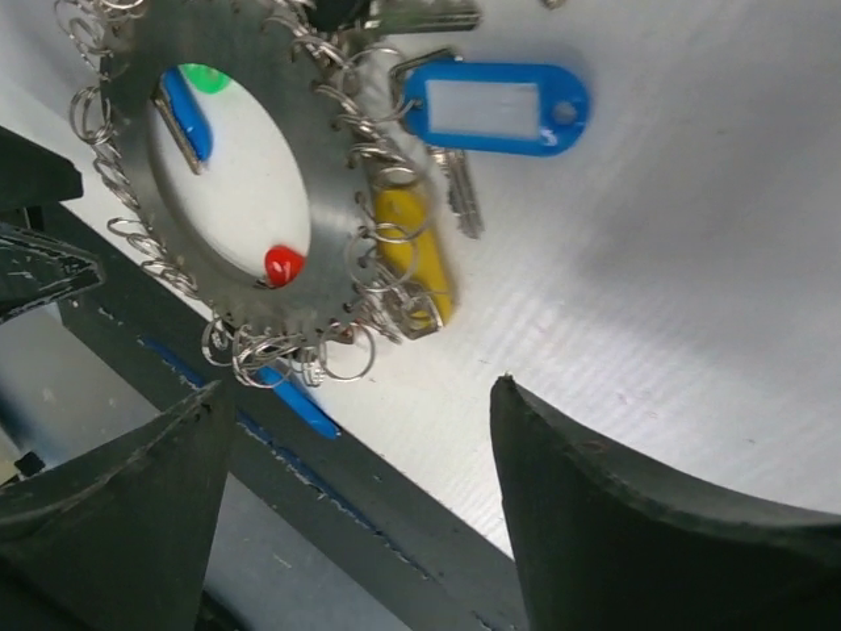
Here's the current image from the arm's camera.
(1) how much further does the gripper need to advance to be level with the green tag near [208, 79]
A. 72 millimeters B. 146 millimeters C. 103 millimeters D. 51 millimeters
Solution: C. 103 millimeters
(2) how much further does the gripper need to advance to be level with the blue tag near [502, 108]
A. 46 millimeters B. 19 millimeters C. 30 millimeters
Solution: A. 46 millimeters
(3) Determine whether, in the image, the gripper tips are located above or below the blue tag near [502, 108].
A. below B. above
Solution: A. below
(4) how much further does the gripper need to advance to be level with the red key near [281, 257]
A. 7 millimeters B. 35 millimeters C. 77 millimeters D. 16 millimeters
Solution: C. 77 millimeters
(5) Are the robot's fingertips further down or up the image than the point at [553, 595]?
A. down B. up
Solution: B. up
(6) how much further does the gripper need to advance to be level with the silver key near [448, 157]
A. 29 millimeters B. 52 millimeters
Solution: B. 52 millimeters
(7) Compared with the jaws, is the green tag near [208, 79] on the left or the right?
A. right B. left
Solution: B. left
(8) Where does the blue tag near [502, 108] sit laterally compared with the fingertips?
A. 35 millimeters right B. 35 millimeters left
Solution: A. 35 millimeters right
